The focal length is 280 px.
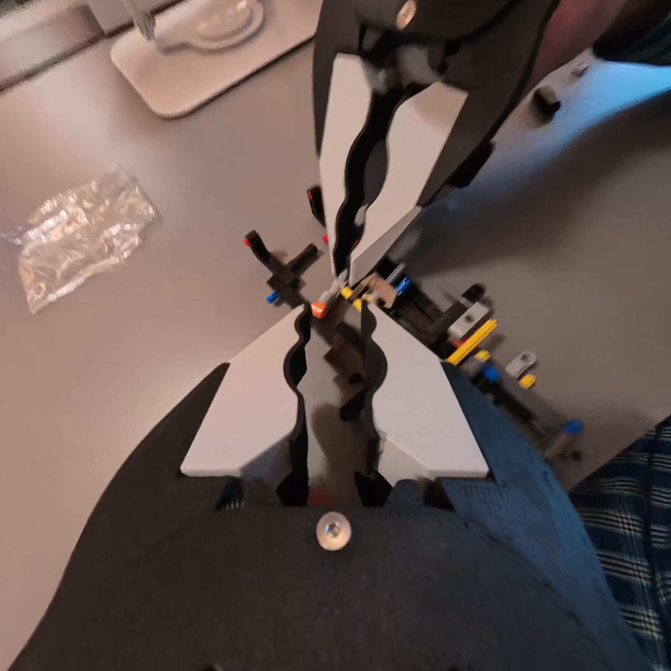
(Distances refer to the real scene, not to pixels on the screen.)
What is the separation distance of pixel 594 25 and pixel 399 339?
0.458 feet

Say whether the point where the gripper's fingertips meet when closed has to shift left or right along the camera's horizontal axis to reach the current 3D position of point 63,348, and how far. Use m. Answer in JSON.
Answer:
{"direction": "left", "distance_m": 0.188}

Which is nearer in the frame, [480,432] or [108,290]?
[480,432]

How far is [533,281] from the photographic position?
170mm

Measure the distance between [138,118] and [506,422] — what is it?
379 millimetres

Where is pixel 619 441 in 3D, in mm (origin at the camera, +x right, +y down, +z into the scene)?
(138, 52, 137)

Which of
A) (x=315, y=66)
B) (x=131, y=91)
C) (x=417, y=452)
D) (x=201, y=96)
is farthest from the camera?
(x=131, y=91)

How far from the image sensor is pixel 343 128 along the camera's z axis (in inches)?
5.26

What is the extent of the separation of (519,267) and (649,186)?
4.08 inches

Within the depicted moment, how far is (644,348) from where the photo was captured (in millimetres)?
149

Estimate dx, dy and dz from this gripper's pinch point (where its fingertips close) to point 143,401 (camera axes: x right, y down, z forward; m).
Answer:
(-0.119, 0.056, 0.023)

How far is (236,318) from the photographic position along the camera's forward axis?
0.18 m

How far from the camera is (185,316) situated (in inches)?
7.50

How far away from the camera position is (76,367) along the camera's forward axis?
188mm

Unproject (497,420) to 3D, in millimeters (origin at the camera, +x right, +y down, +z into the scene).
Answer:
(42, 22, 74)

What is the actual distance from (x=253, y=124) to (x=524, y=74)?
22.7cm

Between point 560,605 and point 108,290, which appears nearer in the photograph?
point 560,605

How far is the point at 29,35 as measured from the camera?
35.0 cm

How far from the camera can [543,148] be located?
0.20 meters

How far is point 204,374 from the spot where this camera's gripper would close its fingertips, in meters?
0.09

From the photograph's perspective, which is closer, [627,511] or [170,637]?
[170,637]

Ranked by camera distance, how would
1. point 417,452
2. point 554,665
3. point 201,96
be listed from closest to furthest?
point 554,665 < point 417,452 < point 201,96

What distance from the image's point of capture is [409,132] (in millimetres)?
117

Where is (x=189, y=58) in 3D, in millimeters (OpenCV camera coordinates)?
(-147, -280, 285)

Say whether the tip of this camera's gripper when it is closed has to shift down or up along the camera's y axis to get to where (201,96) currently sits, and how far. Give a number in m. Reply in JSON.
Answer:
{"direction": "up", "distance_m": 0.208}

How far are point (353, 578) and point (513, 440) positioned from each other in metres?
0.05

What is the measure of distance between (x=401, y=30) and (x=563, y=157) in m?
0.16
